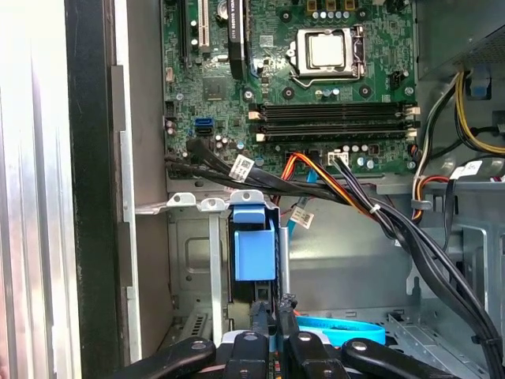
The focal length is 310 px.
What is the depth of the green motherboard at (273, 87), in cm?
30.4
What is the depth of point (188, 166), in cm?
25.3
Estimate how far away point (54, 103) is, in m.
0.32
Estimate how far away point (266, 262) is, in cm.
16.4
